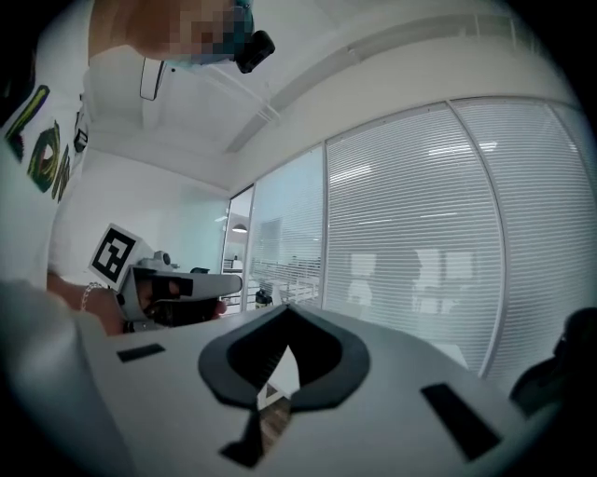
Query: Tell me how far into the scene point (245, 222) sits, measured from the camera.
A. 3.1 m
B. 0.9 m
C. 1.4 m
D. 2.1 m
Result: D. 2.1 m
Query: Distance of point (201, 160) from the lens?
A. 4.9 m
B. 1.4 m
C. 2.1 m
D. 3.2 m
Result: C. 2.1 m
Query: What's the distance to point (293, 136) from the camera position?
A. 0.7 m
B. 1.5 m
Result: B. 1.5 m
